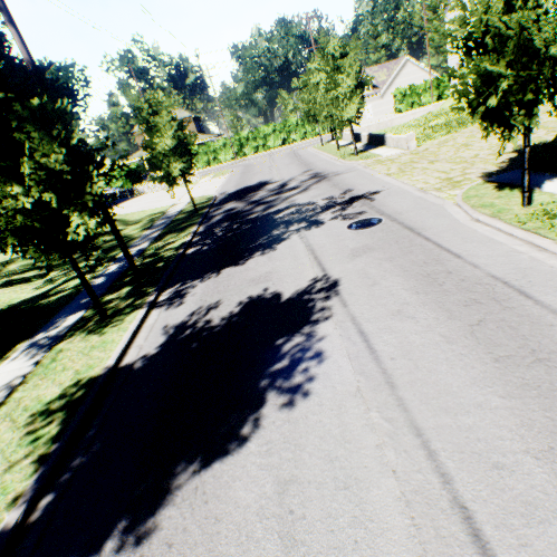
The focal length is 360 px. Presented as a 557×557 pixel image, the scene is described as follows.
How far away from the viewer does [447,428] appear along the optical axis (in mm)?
3823

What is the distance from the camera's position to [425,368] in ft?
15.5

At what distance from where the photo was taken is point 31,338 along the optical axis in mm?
9915

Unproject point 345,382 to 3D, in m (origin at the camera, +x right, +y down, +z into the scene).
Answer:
(0.96, 1.47, 4.98)

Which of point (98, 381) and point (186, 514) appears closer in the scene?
point (186, 514)

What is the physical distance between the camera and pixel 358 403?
14.9 feet

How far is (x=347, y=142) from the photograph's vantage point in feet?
112

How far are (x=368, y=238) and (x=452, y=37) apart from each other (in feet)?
15.9

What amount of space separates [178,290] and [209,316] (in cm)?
254

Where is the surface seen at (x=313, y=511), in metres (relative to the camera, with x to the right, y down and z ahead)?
(0.35, 2.31, 3.48)

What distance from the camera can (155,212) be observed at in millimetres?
26103

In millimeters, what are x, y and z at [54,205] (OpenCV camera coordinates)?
(-4504, -1468, 7685)

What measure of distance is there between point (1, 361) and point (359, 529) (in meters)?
9.41

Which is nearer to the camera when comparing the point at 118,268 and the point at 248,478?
the point at 248,478

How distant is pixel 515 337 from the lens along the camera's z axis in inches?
186

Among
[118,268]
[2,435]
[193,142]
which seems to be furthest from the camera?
[193,142]

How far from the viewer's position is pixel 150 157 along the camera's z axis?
18.6 meters

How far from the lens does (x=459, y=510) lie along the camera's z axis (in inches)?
120

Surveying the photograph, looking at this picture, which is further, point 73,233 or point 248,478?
point 73,233

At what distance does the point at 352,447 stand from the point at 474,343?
237 cm

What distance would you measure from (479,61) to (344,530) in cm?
836

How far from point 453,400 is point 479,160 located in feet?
43.7

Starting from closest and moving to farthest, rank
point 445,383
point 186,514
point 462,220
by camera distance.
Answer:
point 186,514 < point 445,383 < point 462,220
